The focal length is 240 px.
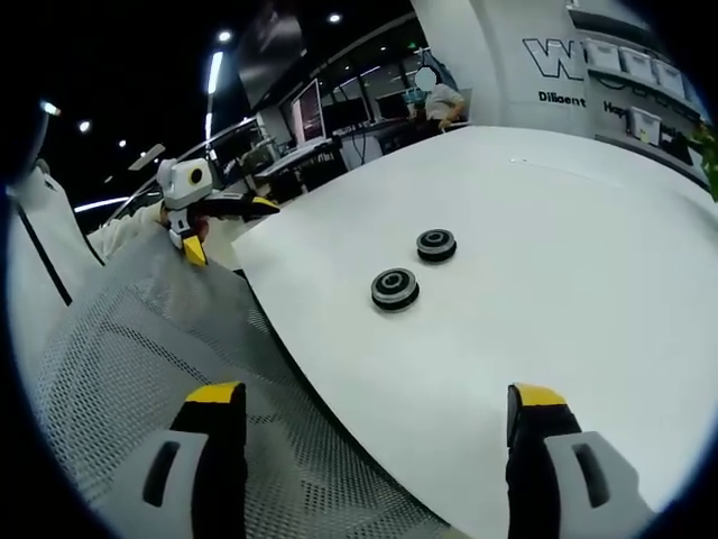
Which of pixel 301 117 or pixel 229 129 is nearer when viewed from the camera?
pixel 301 117

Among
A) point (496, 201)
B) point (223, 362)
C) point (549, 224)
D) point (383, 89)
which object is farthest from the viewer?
point (383, 89)

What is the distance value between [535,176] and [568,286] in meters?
0.299

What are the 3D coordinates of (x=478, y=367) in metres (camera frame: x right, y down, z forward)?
(0.077, 0.065, 0.146)

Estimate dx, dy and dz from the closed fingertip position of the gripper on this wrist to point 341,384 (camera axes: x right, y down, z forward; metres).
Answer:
(-0.025, 0.023, 0.045)

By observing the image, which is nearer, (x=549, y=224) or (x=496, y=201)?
(x=549, y=224)

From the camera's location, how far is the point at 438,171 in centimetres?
47.3

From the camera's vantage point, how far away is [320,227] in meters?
0.412

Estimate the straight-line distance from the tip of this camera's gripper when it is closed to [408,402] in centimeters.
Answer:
3.9

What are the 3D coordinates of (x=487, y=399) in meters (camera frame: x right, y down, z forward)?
(0.077, 0.081, 0.126)

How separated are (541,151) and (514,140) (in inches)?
5.99

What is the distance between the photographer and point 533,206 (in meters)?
0.273

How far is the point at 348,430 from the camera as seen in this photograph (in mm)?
141

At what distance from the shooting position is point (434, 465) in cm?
10.4

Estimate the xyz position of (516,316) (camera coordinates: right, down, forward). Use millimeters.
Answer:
(120, 33, 164)

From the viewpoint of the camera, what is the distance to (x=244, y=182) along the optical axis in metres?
3.415

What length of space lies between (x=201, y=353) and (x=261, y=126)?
528.6 cm

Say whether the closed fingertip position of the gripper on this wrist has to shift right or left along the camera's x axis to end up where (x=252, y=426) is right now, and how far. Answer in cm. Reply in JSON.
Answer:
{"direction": "left", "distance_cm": 8.4}

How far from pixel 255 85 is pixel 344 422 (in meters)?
1.120

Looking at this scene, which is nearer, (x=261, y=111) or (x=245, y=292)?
(x=245, y=292)

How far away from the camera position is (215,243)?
3.069 metres

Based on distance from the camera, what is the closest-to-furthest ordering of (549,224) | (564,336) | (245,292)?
(564,336) → (549,224) → (245,292)

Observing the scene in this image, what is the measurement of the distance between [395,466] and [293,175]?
3.792 m

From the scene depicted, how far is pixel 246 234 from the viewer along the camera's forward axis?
0.556m

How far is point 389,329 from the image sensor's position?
198 millimetres

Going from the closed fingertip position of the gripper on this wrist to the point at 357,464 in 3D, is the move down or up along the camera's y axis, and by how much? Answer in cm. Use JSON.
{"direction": "down", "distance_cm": 6.6}

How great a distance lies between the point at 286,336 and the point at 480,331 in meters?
0.183
